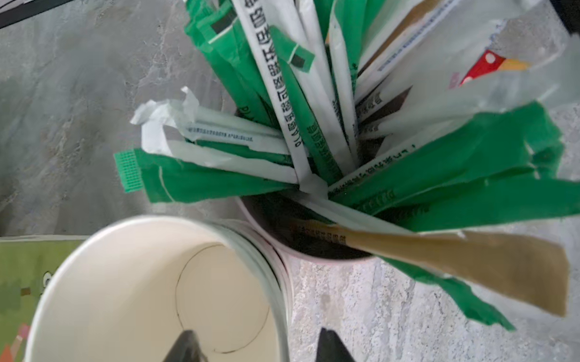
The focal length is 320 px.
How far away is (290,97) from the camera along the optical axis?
14.5cm

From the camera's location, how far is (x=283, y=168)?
178mm

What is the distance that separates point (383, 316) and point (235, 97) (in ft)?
0.754

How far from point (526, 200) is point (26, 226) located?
1.333ft

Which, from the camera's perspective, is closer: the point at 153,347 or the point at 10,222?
the point at 153,347

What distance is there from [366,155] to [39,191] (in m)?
0.334

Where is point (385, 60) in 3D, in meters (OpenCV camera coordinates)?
(0.041, -0.050, 0.145)

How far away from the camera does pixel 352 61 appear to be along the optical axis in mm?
148

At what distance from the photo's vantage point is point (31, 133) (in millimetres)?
330

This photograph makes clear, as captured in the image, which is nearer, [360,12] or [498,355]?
[360,12]

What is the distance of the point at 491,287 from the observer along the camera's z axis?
3.55 inches

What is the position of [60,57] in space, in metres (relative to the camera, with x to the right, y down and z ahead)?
(-0.265, -0.134, 0.342)

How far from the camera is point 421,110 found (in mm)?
139

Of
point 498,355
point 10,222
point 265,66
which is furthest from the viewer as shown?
point 10,222

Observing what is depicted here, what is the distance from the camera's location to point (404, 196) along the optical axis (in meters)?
0.143

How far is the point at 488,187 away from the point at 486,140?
0.014 meters

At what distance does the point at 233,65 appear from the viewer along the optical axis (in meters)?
0.124
